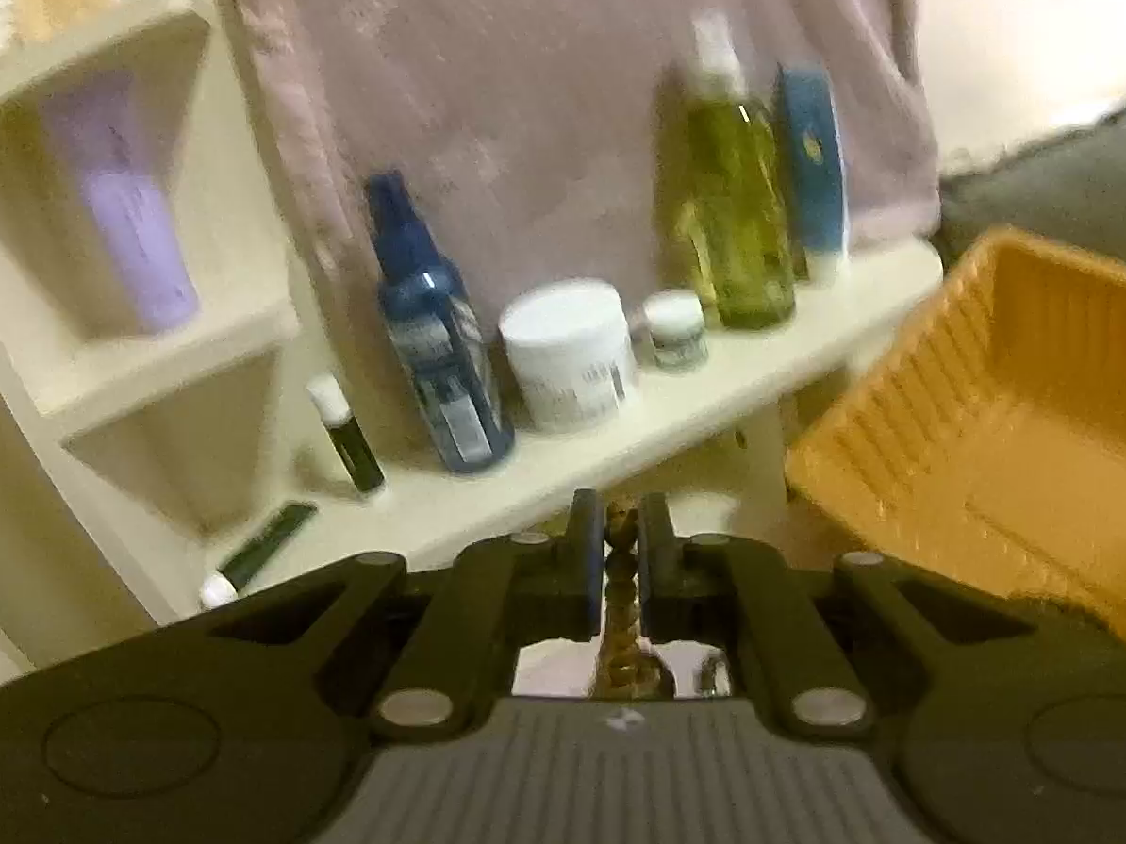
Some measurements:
Between the green bottle @ [737, 216] and the blue spray bottle @ [423, 302], the more distant from the lens is the green bottle.
To grasp the blue spray bottle @ [423, 302], the gripper must open about 1.5 inches.
The true width of the green bottle @ [737, 216] is 1.9 inches.
From the blue spray bottle @ [423, 302] to the green bottle @ [737, 216] it is 6.7 inches.
